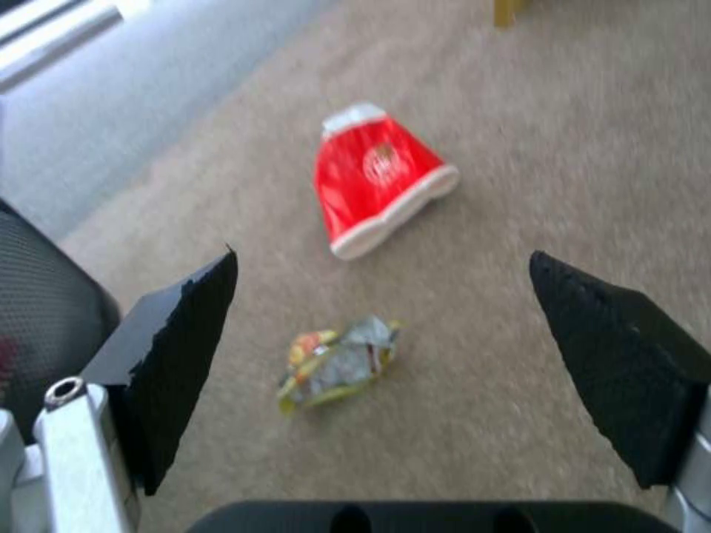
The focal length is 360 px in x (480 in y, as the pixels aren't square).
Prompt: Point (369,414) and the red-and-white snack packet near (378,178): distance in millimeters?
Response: Point (369,414) and the red-and-white snack packet near (378,178) are 182mm apart.

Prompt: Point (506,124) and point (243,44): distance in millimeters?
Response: Point (506,124) and point (243,44) are 873mm apart.

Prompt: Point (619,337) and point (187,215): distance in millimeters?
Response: Point (619,337) and point (187,215) are 564mm apart.

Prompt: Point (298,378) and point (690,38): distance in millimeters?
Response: Point (298,378) and point (690,38) are 527mm apart.

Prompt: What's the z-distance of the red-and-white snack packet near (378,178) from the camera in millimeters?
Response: The red-and-white snack packet near (378,178) sits 371mm from the camera.

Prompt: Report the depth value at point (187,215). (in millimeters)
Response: From the lens, point (187,215) is about 544mm away.

